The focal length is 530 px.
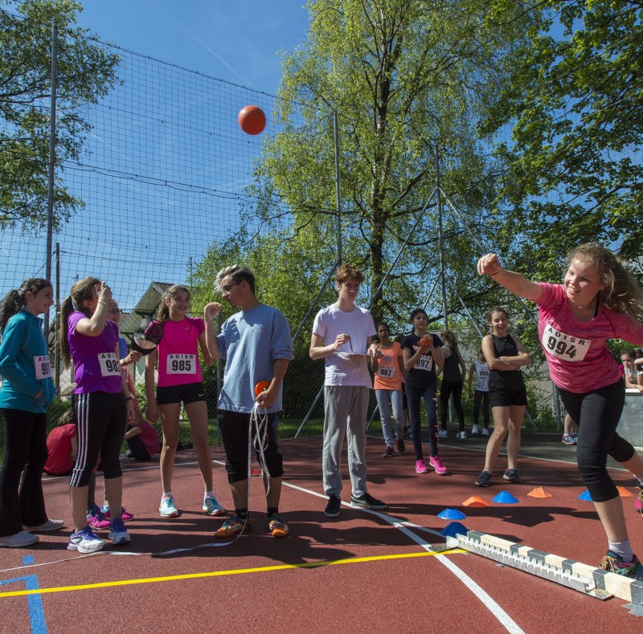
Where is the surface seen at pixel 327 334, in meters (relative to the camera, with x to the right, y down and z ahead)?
(0.06, 0.16, 4.87)

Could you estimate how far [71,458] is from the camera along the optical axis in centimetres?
710

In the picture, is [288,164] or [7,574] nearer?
[7,574]

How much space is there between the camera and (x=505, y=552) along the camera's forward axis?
131 inches

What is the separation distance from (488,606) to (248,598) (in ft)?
4.19

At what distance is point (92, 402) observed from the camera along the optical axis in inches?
151

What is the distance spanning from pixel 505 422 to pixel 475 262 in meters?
10.5

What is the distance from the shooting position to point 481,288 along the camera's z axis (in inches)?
617

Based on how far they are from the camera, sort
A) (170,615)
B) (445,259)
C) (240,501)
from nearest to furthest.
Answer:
(170,615), (240,501), (445,259)

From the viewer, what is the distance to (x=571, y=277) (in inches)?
124

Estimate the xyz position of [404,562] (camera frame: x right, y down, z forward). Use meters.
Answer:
(0.54, 1.59, 3.42)

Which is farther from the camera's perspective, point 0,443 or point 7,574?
point 0,443

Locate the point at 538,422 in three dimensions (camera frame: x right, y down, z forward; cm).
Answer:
(535, 259, 1305)

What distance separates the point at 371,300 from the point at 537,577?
8212 mm

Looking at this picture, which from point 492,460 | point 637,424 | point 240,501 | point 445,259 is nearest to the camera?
point 240,501

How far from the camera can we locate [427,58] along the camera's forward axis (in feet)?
53.6

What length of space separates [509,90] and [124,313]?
12280 millimetres

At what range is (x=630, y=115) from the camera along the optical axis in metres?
12.3

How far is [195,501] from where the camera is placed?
5391 mm

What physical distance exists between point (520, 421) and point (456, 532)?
7.80 ft

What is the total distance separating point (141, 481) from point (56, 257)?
339 cm

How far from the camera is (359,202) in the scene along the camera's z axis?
635 inches

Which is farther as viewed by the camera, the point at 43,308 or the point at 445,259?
the point at 445,259
